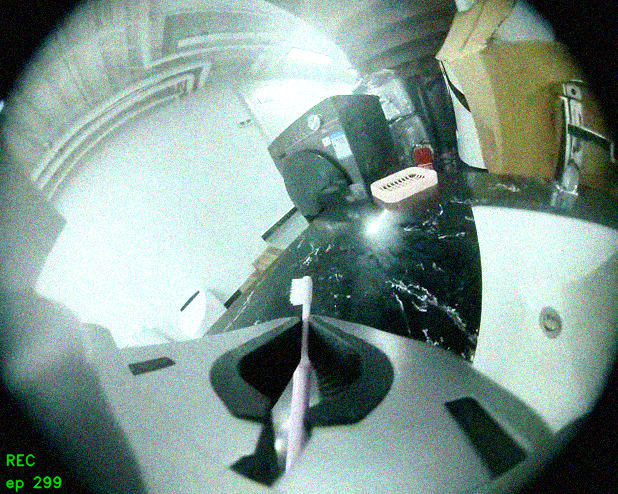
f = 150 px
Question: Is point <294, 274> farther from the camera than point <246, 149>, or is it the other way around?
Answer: point <246, 149>

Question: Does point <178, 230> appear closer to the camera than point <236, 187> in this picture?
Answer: yes

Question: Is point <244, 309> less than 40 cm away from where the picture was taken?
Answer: yes

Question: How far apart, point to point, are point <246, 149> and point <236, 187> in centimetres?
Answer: 55.2 cm

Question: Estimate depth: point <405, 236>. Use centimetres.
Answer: 16.6 cm

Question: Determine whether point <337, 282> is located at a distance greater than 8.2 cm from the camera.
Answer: yes

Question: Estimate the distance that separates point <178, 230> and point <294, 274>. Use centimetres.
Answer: 173.0 cm

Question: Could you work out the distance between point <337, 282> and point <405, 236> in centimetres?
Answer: 10.5 cm

